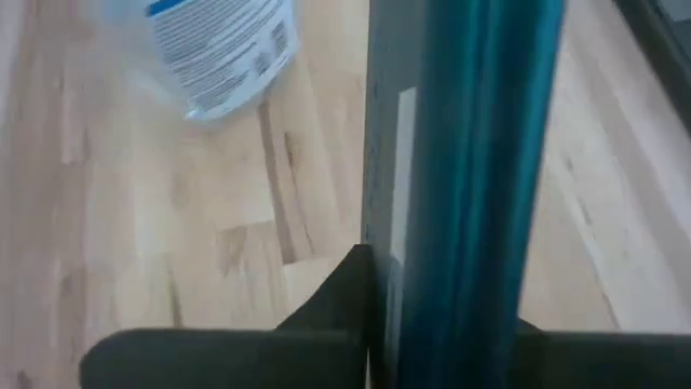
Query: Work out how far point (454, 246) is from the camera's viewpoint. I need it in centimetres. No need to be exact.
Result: Roughly 5 cm from the viewpoint.
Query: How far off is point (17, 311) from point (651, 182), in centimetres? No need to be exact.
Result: About 46 cm.
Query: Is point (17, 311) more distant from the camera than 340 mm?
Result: No.
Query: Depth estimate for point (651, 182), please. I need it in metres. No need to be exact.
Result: 0.28 m.
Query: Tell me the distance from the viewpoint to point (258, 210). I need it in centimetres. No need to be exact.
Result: About 24 cm from the camera.
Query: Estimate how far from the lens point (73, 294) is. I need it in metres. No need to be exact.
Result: 0.21 m, roughly.
